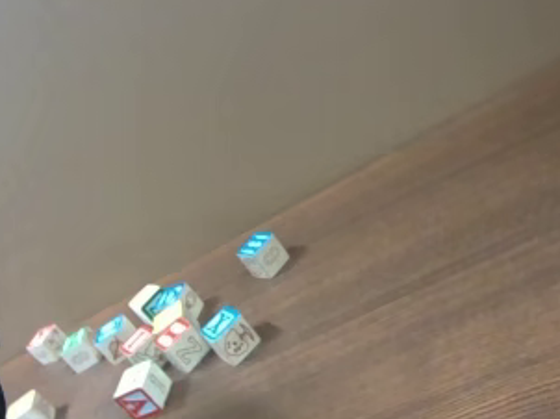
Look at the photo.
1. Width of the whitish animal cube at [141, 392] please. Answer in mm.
I'd say 40 mm.
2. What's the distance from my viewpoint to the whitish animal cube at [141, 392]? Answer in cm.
Estimated at 46.5 cm.
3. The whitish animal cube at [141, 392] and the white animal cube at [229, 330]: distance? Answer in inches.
It's about 3.3 in.
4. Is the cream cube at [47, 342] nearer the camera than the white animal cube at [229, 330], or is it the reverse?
The nearer one is the white animal cube.
